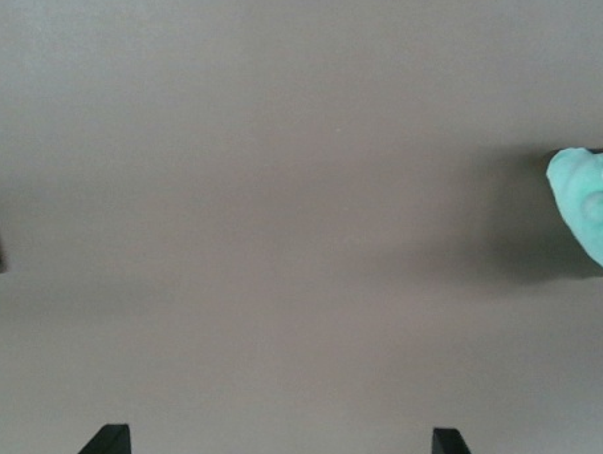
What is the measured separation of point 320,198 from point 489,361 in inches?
9.63

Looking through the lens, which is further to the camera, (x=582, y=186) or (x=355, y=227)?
(x=355, y=227)

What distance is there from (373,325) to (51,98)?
35.3cm

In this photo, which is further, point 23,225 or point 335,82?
point 23,225

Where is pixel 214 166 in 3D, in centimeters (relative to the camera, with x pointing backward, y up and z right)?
(-45.6, 5.2, -7.6)

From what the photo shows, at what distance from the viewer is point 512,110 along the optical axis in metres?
0.432

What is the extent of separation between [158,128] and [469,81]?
0.265 m

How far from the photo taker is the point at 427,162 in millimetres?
449

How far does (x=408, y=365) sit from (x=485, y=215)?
0.171m

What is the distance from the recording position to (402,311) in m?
0.496

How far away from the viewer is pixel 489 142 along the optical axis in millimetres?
441

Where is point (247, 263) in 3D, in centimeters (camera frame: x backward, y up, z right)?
(-48.4, -3.5, -5.1)

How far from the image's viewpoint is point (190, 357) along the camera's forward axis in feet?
1.704

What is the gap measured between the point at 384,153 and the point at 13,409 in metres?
0.470

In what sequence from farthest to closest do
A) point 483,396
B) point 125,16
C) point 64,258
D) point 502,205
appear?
point 483,396
point 64,258
point 502,205
point 125,16

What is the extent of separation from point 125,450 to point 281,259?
339 mm

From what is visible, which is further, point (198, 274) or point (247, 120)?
point (198, 274)

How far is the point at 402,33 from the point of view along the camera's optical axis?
41.7 centimetres

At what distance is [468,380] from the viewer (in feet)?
1.703

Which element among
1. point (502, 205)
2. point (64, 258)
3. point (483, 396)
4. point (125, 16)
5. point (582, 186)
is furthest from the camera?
point (483, 396)

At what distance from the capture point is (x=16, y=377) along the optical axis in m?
0.533

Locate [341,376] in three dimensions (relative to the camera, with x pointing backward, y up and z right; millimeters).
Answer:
(-521, -154, 41)

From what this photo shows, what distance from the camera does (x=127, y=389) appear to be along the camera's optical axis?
53.4 centimetres
